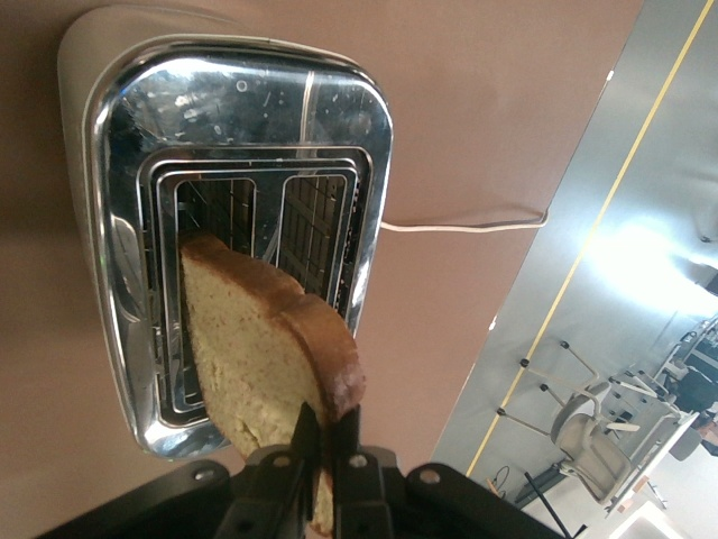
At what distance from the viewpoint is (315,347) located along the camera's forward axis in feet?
0.46

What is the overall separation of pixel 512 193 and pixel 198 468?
617 mm

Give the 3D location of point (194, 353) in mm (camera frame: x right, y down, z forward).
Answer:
(-91, 45, 236)

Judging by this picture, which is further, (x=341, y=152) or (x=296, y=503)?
(x=341, y=152)

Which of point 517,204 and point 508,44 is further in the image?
point 517,204

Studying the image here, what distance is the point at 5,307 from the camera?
0.34 metres

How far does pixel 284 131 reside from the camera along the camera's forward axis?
201mm

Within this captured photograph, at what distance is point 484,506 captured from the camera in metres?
0.10

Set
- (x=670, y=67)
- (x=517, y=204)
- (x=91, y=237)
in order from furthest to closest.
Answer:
(x=670, y=67)
(x=517, y=204)
(x=91, y=237)

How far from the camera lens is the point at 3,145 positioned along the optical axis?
11.37 inches

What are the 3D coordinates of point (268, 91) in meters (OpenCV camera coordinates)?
(-0.041, -0.079, 0.189)

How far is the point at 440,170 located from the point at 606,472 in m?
3.13

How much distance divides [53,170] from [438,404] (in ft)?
2.43

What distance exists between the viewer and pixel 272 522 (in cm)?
8.7

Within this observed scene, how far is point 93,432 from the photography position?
17.38 inches

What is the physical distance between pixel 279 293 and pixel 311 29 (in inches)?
11.63

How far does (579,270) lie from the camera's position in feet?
9.76

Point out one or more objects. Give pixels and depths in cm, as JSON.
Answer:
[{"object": "bread", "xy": [252, 359], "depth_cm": 17.4}, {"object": "toaster", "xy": [123, 225], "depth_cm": 18.6}]
